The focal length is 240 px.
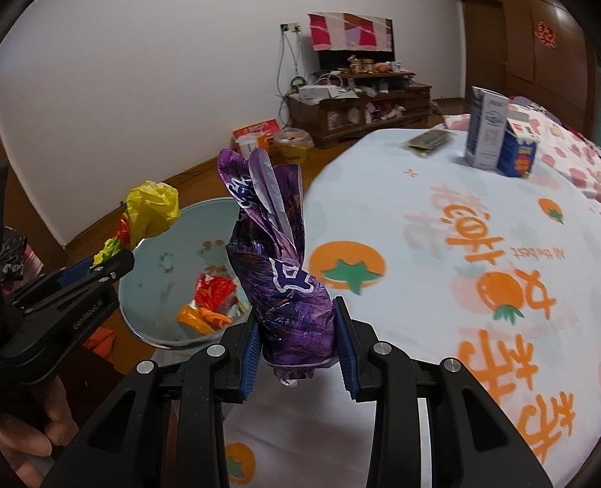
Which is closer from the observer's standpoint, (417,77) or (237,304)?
(237,304)

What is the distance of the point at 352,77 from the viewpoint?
57.45 inches

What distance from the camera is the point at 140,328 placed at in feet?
0.684

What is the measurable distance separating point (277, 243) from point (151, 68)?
1.910 m

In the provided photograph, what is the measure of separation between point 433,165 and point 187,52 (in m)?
1.838

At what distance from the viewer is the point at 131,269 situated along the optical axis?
0.161 m

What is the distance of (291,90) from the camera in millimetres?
1727

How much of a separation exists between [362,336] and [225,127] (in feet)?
6.529

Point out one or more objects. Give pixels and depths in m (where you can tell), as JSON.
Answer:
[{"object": "orange-print cloth", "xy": [474, 263], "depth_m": 0.184}, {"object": "flat dark packet", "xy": [431, 140], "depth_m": 0.331}, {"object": "bin", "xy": [159, 239]}, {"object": "crumpled purple wrapper", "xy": [279, 270], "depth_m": 0.106}, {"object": "yellow wrapper", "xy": [151, 208], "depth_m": 0.156}]

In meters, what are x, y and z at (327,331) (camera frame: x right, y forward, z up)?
(0.012, 0.100, -0.038)

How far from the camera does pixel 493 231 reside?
205 millimetres

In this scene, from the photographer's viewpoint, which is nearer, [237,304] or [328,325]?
[328,325]

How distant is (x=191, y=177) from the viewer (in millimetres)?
1778

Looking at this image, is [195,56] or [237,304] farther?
[195,56]

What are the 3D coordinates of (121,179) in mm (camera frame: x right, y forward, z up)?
(-1427, 1479, 518)

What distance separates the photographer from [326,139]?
1668 mm

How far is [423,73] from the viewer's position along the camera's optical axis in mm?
2194

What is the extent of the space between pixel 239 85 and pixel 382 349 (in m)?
2.003
